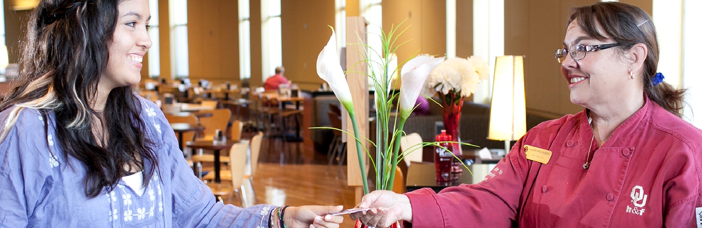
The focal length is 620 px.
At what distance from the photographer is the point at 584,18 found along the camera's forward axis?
1557 mm

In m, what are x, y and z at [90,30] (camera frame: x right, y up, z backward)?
(-0.52, 0.17, -1.22)

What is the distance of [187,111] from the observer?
8.75 m

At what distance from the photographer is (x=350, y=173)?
2205 millimetres

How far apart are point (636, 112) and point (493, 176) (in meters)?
0.41

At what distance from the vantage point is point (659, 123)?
149 cm

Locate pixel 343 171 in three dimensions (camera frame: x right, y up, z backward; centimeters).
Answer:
(-9, -70, -759)

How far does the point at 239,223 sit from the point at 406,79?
1.88ft

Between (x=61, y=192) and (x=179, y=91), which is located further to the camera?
(x=179, y=91)

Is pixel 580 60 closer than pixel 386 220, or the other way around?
pixel 386 220

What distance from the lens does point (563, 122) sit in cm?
172

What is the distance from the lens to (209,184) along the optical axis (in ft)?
16.1

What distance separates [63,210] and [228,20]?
632 inches

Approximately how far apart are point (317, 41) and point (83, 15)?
12862mm

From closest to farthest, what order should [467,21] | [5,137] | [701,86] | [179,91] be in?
[5,137] < [701,86] < [467,21] < [179,91]

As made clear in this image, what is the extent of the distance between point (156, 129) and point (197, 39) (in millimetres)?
17167

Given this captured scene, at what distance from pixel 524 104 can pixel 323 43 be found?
10.6 metres

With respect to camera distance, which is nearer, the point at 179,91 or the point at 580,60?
the point at 580,60

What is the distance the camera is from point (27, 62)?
1.27 m

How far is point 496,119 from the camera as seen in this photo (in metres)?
3.15

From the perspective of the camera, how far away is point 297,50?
14.6m

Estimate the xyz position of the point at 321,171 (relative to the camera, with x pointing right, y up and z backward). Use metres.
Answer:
(-0.37, -0.70, -7.63)

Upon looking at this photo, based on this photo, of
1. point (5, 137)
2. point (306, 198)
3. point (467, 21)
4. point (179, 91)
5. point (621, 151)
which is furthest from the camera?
point (179, 91)
